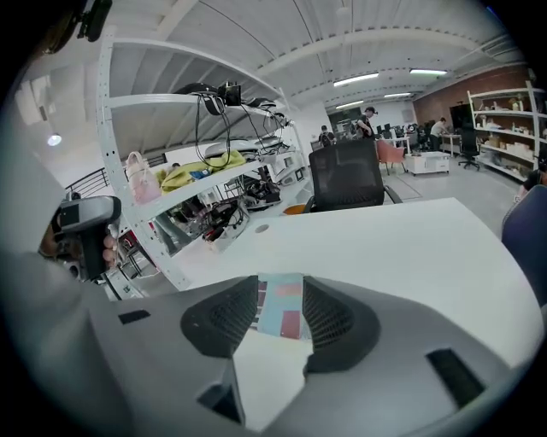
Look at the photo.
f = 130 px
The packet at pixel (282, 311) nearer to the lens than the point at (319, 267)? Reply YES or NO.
YES
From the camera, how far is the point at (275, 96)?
Looks like 1.404m.
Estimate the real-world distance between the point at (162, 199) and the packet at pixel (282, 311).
~0.477m
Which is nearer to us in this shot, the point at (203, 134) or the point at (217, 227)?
Pretty sure it's the point at (217, 227).
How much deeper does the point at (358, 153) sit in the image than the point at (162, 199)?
It's 0.411m farther away.
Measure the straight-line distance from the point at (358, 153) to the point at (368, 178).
It's about 0.191m.
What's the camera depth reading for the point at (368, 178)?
Around 0.752m.
